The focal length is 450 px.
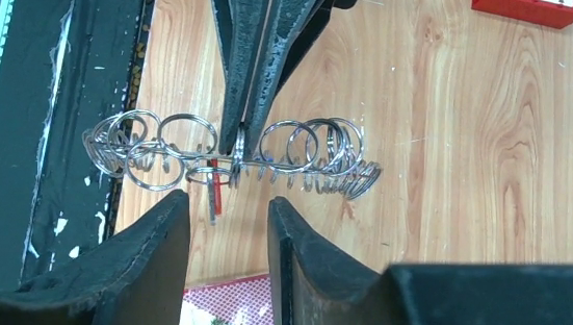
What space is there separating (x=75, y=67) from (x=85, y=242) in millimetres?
159

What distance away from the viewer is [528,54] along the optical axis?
46.6cm

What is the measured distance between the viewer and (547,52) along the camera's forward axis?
1.542 ft

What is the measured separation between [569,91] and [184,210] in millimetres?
461

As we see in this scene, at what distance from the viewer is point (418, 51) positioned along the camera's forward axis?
44.8cm

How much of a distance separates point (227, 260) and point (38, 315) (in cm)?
35.7

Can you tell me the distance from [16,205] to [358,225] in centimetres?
30.2

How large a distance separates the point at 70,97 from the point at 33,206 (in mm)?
102

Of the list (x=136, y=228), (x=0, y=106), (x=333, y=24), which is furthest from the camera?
(x=333, y=24)

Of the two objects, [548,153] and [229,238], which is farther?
[548,153]

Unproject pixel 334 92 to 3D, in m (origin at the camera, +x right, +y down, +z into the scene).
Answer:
(0.044, -0.067, 0.428)

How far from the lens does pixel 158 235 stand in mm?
105

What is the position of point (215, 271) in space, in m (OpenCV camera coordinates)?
(-0.062, 0.095, 0.388)

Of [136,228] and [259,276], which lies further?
[259,276]

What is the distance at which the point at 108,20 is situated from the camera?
40.3cm

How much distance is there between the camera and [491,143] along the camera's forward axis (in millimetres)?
446

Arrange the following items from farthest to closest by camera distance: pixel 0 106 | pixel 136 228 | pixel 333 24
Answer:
pixel 333 24, pixel 0 106, pixel 136 228

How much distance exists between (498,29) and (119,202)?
0.408m

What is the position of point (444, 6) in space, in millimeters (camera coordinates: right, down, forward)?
(158, -157, 460)

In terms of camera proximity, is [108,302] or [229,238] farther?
[229,238]

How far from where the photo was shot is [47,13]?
0.393 m

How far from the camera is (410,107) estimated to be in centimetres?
43.9

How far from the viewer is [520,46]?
18.36 inches
